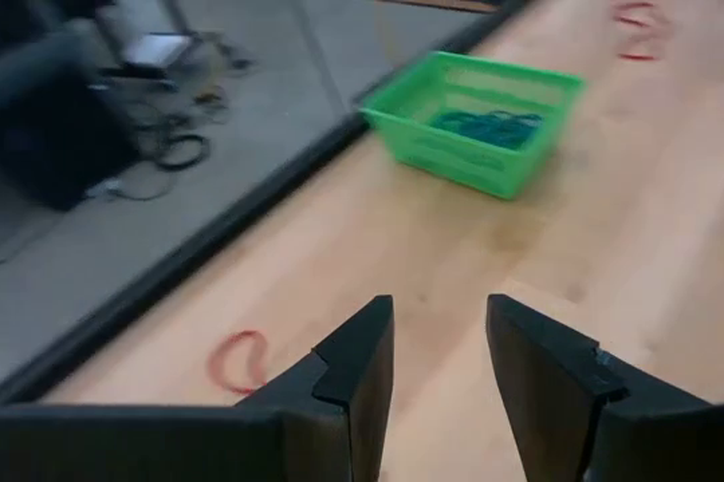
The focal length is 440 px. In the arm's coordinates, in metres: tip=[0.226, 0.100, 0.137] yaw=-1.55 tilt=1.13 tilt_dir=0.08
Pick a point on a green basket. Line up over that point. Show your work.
Green basket: pixel (476, 118)
Going straight down, the gripper lands: below the image
Gap right in the image ≈ 0.047 m
Gap up in the image ≈ 0.306 m
Image right, in the arm's axes = (cos(yaw), sin(yaw)) = (cos(-1.55), sin(-1.55)) = (0.021, -1.000)
Image up, in the arm's axes = (-sin(yaw), cos(yaw)) = (1.000, 0.021)
Move = gap right × image right + gap up × image up = 0.047 × (0.021, -1.000) + 0.306 × (1.000, 0.021) = (0.307, -0.041) m
Goal = tip + move = (0.226, 0.100) + (0.307, -0.041) = (0.533, 0.059) m
Distance to move = √(0.307² + (-0.041)²) = 0.310 m
Lined up before the move (within 0.02 m)? 0.310 ≥ 0.02, so no
